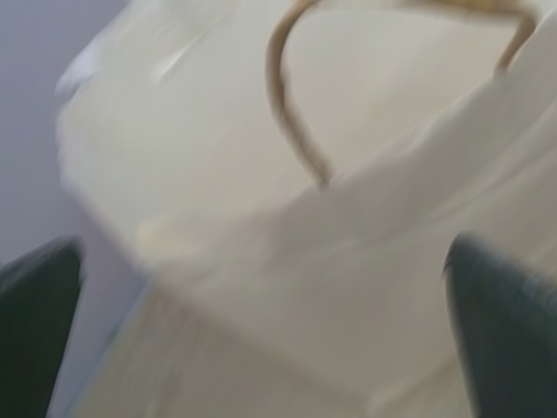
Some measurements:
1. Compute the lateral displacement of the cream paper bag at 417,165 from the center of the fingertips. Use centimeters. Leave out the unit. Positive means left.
-5.4
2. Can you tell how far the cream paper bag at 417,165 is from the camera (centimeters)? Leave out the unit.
23.3
